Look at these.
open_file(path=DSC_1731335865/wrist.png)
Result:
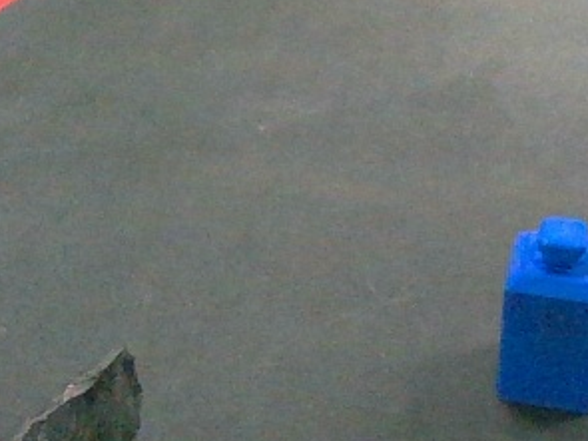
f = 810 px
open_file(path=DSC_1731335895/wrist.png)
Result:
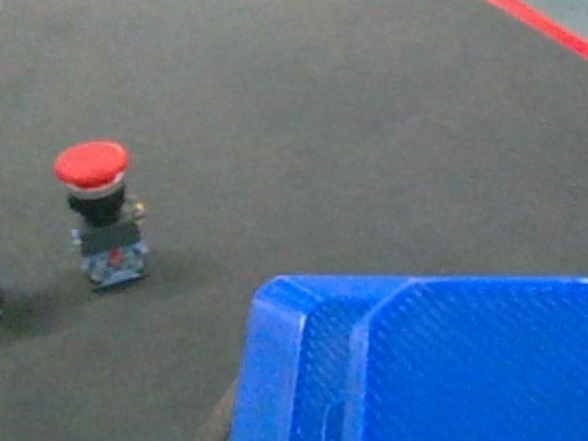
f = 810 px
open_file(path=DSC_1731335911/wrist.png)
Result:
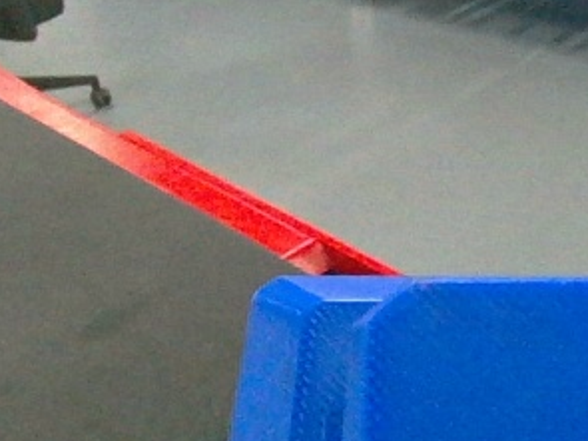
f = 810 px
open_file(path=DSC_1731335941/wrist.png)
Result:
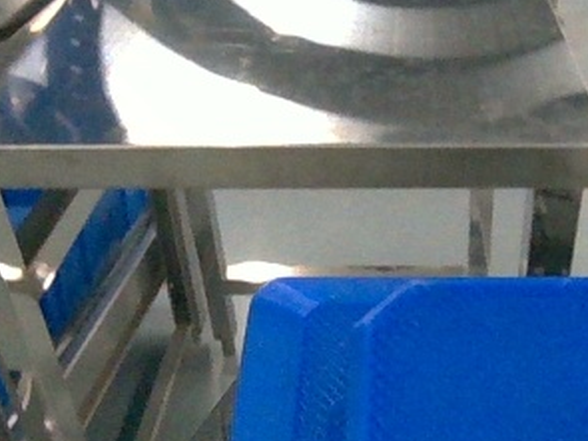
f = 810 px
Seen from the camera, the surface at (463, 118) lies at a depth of 0.632 meters.
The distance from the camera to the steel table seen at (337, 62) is 0.747 meters.
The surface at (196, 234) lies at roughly 1.400 meters from the camera.
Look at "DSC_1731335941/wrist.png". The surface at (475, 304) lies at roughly 0.070 meters from the camera.
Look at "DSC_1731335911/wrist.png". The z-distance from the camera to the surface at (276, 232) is 0.533 meters.
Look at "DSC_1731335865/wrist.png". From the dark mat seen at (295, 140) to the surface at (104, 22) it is 0.383 meters.
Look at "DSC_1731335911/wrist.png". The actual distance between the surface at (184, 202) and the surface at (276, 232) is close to 0.076 meters.
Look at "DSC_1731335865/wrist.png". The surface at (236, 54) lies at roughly 0.814 meters from the camera.
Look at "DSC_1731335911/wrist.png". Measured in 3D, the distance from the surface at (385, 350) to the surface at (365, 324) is 0.003 meters.
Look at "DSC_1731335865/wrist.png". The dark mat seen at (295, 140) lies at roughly 0.645 meters from the camera.
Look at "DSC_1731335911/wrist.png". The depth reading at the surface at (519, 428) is 0.066 meters.
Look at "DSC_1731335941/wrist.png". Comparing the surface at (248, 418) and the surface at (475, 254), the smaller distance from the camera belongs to the surface at (248, 418).
